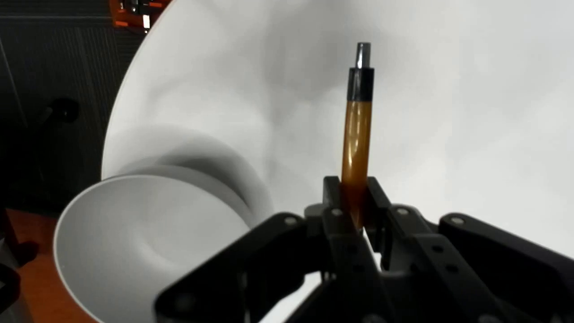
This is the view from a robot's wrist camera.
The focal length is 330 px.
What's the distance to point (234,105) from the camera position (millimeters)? 281
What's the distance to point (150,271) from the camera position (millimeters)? 325
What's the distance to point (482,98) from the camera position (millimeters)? 269
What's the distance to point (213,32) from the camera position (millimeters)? 258
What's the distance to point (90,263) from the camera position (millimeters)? 290
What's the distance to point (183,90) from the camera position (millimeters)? 278
